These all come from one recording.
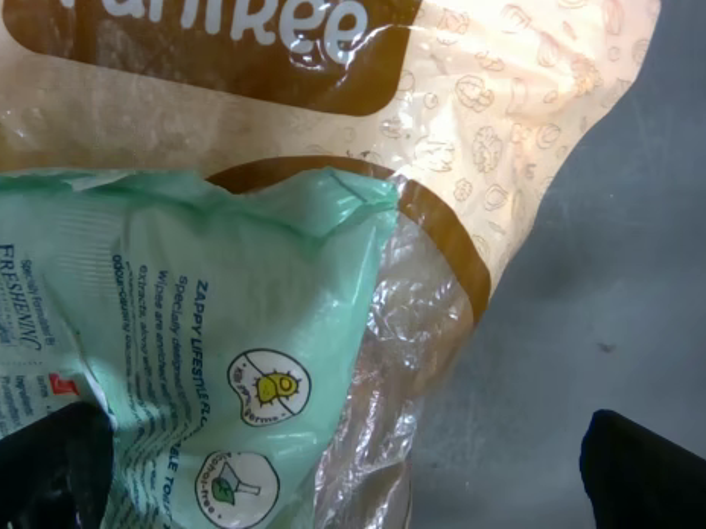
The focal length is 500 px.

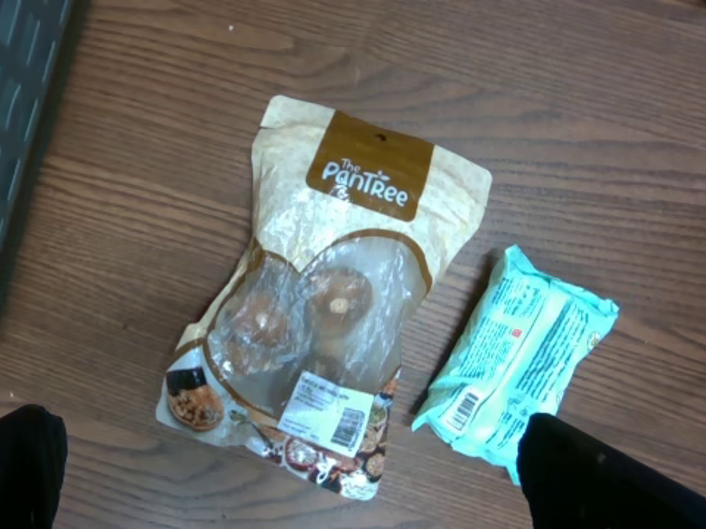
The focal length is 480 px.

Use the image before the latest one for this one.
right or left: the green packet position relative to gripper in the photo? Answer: Left
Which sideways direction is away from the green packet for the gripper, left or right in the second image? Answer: Left
